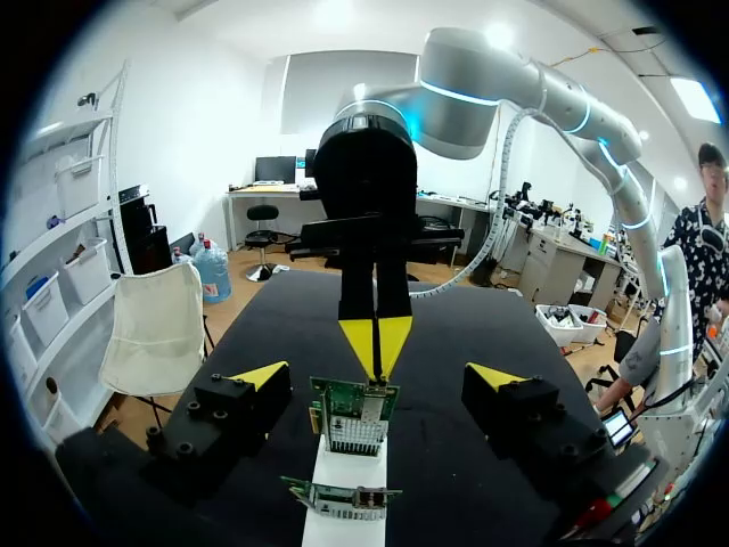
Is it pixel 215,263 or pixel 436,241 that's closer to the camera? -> pixel 436,241
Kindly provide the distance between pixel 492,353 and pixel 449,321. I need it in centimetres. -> 11.7 cm
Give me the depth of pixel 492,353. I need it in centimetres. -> 39.5 cm
